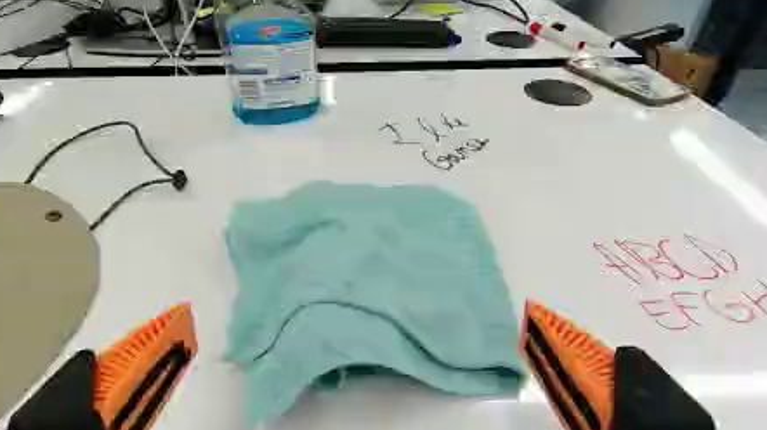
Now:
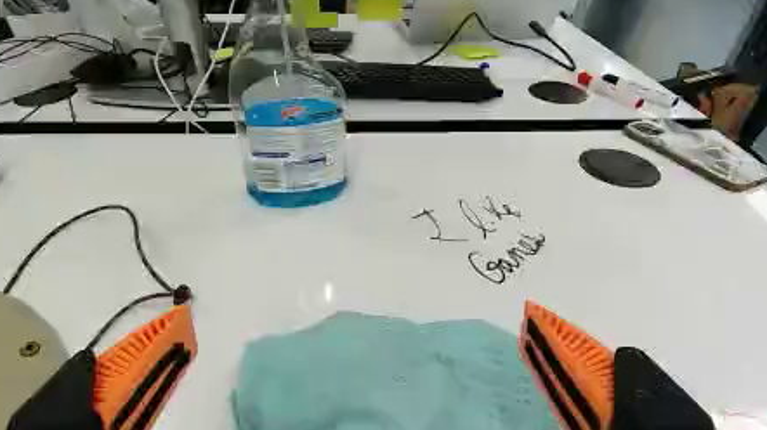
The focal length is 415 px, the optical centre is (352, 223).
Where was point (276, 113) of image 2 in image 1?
[255, 32]
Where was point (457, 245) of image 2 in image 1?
[413, 146]
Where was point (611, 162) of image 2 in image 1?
[552, 89]
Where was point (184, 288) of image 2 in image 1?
[181, 173]
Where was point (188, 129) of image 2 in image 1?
[176, 72]
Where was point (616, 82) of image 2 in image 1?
[563, 29]
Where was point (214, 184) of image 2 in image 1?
[202, 109]
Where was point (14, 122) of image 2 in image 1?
[14, 69]
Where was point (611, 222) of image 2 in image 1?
[546, 130]
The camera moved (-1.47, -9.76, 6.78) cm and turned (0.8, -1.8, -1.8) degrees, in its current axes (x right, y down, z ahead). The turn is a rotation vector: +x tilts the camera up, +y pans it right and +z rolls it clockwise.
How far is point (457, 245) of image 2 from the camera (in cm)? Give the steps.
Match in image 1: (413, 146)
Lens distortion: small
With the camera's turn undone = (413, 146) rotated by (-0.8, 1.8, 1.8) degrees = (429, 154)
Parallax in y = 154 − 245 = -91 px
Pixels from centre = 154 − 223 = -69 px
Depth = (focal length × move down − pixels from centre × move ahead) / parallax = (415 × (-9.76) − (-69) × 6.78) / (-91) = (-4050.4 − (-467.82)) / (-91) = -3582.58 / (-91) = 39.4 cm
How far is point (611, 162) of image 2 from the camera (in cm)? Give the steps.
Match in image 1: (552, 89)
Lens distortion: small
With the camera's turn undone = (552, 89) rotated by (-0.8, 1.8, 1.8) degrees = (572, 100)
Parallax in y = 100 − 162 = -62 px
Pixels from centre = 100 − 223 = -123 px
Depth = (focal length × move down − pixels from centre × move ahead) / parallax = (415 × (-9.76) − (-123) × 6.78) / (-62) = (-4050.4 − (-833.94)) / (-62) = -3216.46 / (-62) = 51.9 cm
